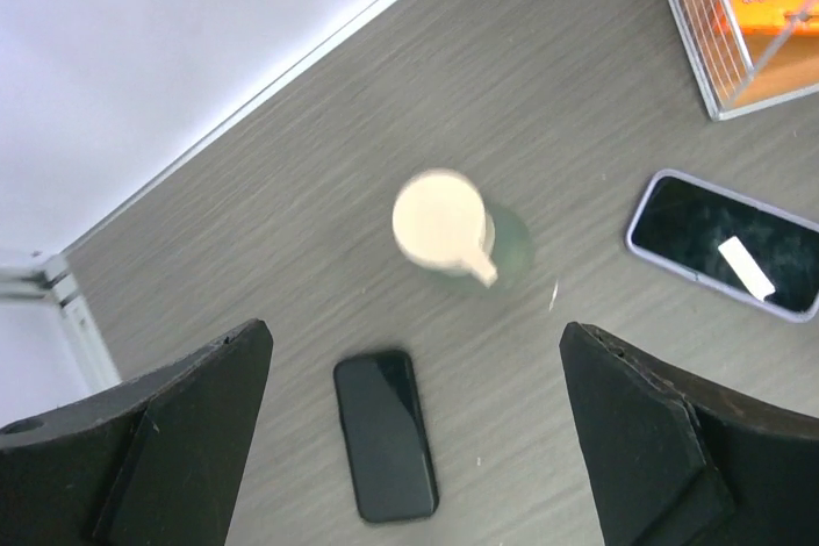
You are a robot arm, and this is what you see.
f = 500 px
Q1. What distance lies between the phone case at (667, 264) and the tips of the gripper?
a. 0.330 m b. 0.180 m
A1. a. 0.330 m

